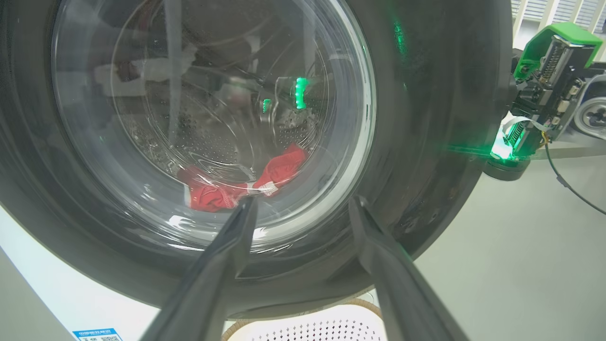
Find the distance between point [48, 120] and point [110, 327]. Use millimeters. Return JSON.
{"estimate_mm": 341}
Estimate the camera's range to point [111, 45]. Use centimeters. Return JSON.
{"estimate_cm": 23.2}
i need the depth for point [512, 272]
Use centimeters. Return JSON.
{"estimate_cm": 67.0}
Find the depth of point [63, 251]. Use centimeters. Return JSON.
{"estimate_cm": 24.2}
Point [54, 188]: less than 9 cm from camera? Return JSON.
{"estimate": false}
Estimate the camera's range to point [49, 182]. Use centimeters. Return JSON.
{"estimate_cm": 23.0}
